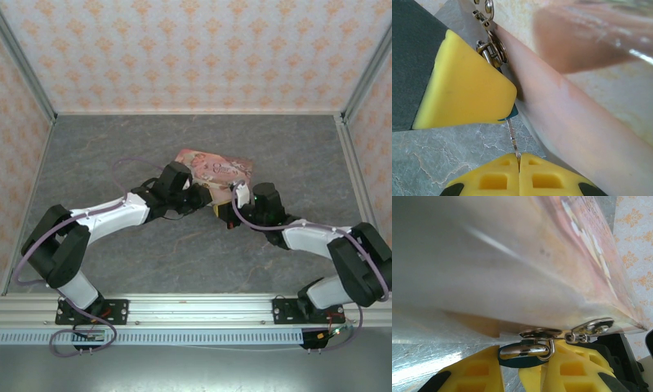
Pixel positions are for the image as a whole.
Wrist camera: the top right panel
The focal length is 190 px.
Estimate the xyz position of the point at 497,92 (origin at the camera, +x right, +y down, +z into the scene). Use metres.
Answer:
(-0.010, -0.002, 0.078)

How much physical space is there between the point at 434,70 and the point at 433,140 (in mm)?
254

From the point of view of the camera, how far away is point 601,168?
0.062 m

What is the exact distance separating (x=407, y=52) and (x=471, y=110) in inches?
1.13

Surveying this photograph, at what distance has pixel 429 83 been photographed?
0.199ft

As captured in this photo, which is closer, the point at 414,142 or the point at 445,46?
the point at 445,46

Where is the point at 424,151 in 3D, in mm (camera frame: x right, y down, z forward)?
(-147, 80, 279)

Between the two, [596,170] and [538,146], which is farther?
[538,146]

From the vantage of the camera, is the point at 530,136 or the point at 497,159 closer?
the point at 497,159

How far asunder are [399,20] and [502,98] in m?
0.045

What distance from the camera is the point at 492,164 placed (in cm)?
7.9

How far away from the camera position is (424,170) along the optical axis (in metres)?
0.259

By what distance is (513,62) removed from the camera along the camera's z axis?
0.301 ft

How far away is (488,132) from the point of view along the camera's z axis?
23.5 centimetres

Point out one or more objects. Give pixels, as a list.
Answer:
- thin key (513,137)

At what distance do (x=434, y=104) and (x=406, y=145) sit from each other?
31.1 cm

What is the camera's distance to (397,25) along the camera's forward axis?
5.9cm

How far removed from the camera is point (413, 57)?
0.060 metres
